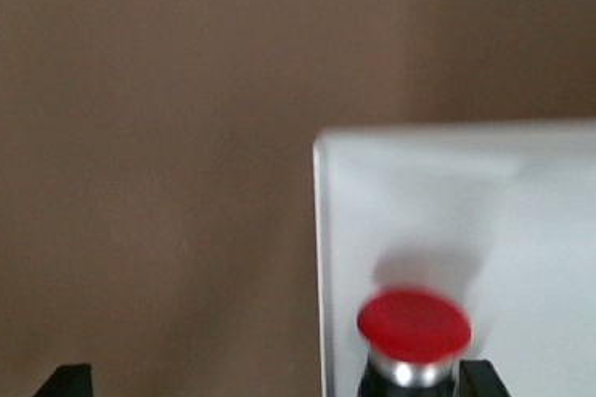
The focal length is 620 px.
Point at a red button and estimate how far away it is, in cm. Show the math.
Pixel: (413, 323)
Edge pixels: (357, 315), (469, 337)
Span in the image = sqrt((469 - 357)^2 + (337 - 315)^2) = 114 px
True span ≈ 4.0 cm
Distance = focal length * true span / span in the image = 620 * 4.0 / 114 = 21.8 cm
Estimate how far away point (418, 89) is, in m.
0.363
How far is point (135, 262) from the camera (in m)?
0.394
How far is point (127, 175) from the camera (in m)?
0.377
